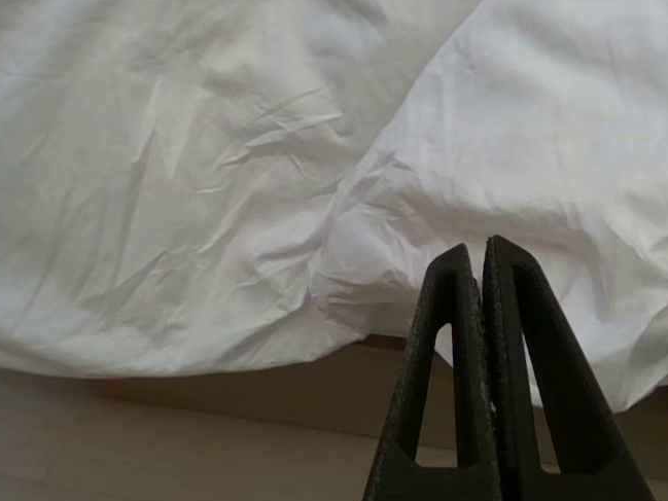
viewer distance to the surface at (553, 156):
27.8 cm
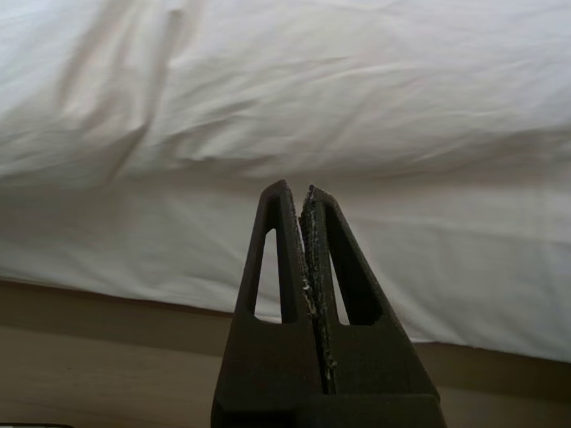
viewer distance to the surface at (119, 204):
38.3 cm
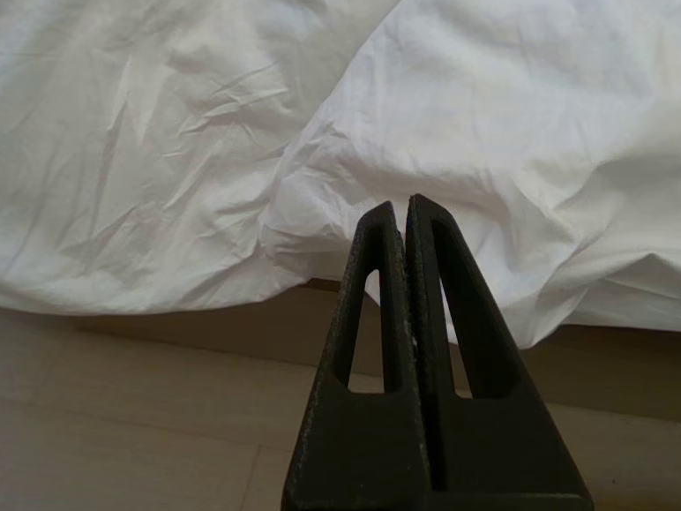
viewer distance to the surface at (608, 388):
77.9 cm
